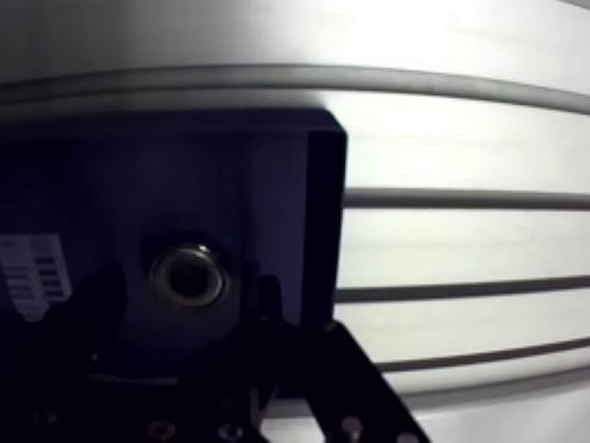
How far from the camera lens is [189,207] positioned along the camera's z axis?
0.177 metres

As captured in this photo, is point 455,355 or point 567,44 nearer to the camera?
point 567,44

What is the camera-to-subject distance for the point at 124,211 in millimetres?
175

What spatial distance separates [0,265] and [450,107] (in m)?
0.214

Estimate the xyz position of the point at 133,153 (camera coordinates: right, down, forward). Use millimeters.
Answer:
(-62, -26, 165)

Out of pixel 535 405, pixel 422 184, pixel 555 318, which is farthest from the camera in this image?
pixel 535 405

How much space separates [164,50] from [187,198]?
59 mm

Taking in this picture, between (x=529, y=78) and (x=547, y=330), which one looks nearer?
(x=529, y=78)

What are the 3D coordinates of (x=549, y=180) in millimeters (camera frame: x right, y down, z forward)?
(123, -20, 192)

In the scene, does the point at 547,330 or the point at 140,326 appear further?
the point at 547,330

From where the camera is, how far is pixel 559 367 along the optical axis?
0.255m

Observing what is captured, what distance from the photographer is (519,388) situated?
0.252 meters

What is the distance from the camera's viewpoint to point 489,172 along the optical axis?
188 mm

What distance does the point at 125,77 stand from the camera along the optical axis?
159 millimetres

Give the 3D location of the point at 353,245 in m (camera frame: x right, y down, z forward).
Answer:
(0.026, 0.011, 0.199)

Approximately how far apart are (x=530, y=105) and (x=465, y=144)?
0.126 ft

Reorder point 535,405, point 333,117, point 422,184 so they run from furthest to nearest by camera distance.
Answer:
1. point 535,405
2. point 422,184
3. point 333,117

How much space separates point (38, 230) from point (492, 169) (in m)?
0.203

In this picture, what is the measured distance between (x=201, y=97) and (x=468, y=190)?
12.2 cm

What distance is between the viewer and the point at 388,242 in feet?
0.654

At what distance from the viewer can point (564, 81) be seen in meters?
0.171

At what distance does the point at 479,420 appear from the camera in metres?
0.253

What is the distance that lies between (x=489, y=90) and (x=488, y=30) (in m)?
0.027
